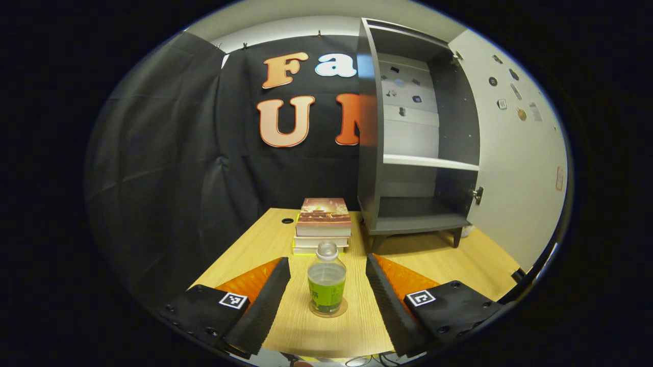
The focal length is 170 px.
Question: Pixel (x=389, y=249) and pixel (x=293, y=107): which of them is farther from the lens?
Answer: pixel (x=293, y=107)

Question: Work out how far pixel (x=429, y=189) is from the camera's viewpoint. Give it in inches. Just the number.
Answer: 25

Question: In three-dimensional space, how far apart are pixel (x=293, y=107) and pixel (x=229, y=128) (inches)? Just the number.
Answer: 16

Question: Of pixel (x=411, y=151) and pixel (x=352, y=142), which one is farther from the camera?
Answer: pixel (x=352, y=142)

